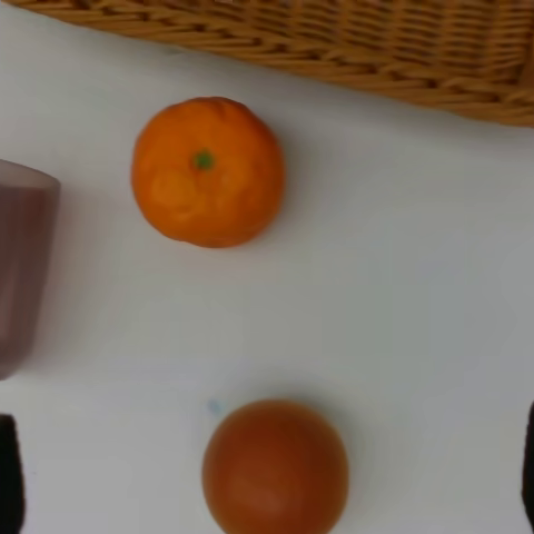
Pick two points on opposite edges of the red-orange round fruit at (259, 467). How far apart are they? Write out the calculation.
Physical size ≈ 6.4 cm
Opposite edges: (203, 467), (347, 467)
Size in the image = 347 - 203 = 144 px
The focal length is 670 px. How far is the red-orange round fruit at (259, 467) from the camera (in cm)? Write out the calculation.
Distance from the camera = focal length · physical size / size in the image = 670 · 6.4 / 144 = 29.8 cm
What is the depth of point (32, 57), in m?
0.368
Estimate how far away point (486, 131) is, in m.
0.342
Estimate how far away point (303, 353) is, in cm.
33.4
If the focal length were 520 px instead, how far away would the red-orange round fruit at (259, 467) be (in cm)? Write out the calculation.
Distance from the camera = focal length · physical size / size in the image = 520 · 6.4 / 144 = 23.1 cm
